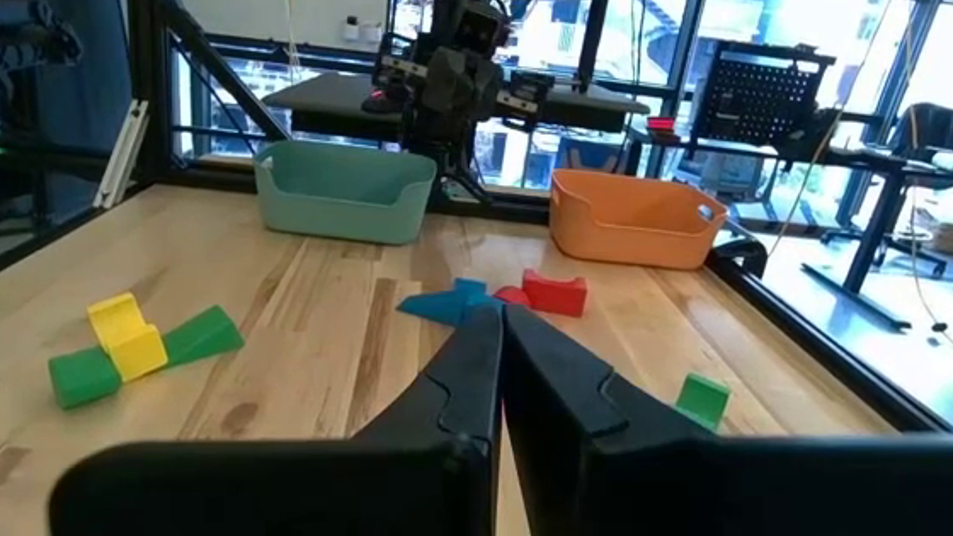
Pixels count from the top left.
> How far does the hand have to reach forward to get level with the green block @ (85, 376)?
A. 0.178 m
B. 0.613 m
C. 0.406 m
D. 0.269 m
A.
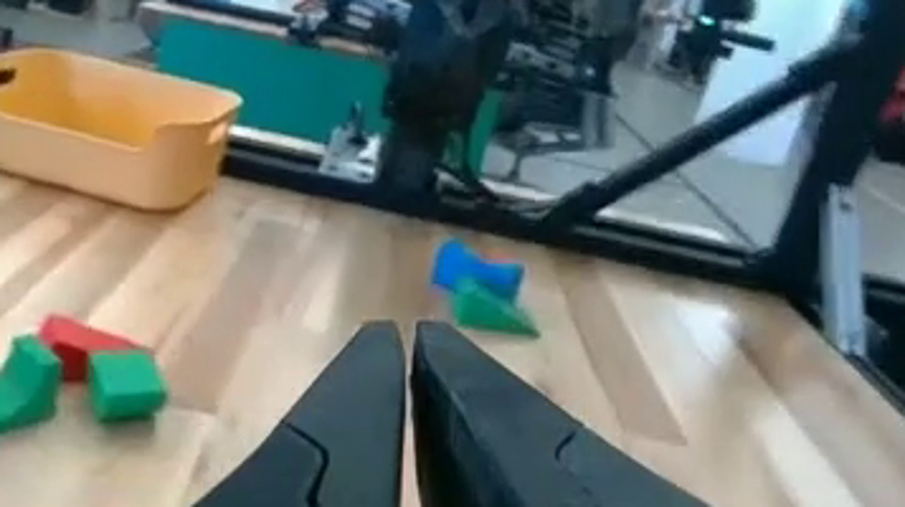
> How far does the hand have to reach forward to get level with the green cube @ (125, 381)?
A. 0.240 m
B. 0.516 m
A.
